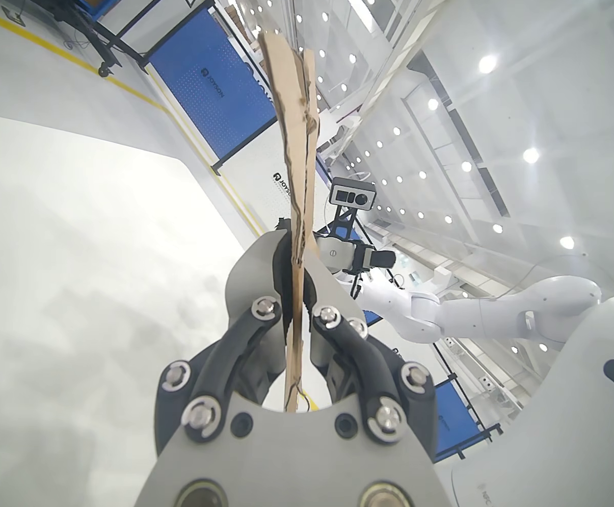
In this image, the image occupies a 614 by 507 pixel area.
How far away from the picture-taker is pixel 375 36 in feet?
13.215

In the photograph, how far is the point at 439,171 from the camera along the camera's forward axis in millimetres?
5189

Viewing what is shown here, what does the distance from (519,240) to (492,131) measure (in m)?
2.276

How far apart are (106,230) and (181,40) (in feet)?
11.752

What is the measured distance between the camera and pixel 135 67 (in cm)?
252.4

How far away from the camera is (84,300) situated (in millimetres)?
223

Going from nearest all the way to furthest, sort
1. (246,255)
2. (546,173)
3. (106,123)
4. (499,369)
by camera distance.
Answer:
1. (246,255)
2. (106,123)
3. (546,173)
4. (499,369)

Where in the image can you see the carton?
(294, 193)

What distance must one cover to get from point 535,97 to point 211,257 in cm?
424.8

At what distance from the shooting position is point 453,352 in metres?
4.754

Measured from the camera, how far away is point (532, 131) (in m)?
3.150

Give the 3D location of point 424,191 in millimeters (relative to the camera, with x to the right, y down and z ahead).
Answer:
(2884, -1536, 6048)

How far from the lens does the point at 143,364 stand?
247 millimetres

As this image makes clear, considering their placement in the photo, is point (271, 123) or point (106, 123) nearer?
point (106, 123)

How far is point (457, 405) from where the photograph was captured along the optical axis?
332.0 centimetres

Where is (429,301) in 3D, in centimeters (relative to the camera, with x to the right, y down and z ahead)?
(25.8, 10.0, 51.8)

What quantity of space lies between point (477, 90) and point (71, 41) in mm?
4642

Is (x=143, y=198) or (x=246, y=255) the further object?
(x=143, y=198)
